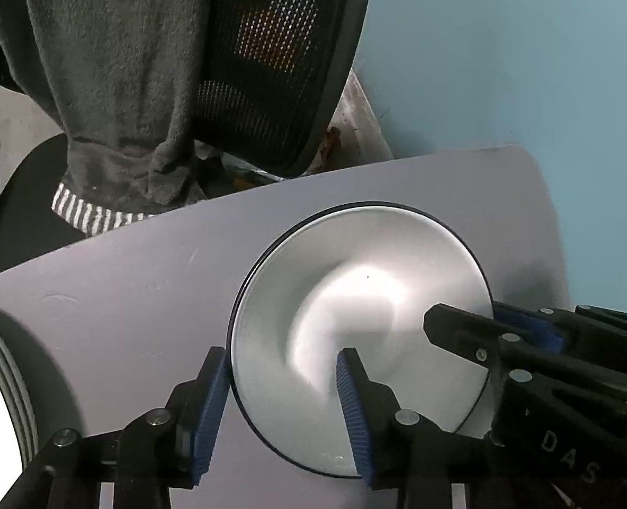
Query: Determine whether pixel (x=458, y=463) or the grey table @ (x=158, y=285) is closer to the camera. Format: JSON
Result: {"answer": "pixel (x=458, y=463)"}
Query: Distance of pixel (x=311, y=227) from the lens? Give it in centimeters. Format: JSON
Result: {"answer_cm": 12.9}
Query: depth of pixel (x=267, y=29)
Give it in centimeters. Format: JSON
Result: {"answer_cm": 19.7}
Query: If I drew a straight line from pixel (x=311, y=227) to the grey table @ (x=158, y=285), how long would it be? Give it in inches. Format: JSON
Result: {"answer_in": 4.1}
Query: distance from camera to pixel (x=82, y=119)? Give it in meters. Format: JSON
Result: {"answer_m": 0.286}
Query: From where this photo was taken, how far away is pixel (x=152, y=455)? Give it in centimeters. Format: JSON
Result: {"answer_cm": 5.8}
